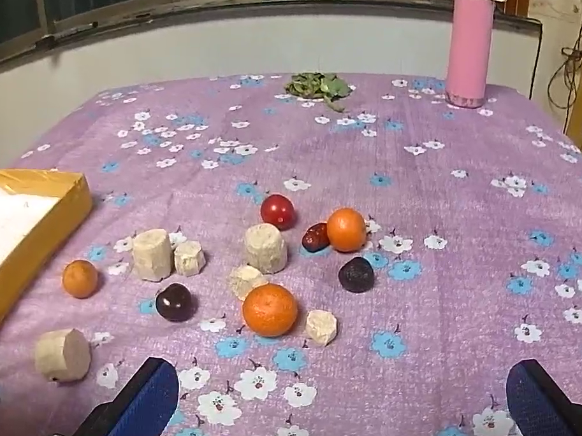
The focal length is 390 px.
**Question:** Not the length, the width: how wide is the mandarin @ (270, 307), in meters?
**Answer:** 0.035

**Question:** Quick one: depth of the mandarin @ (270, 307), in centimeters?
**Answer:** 24.2

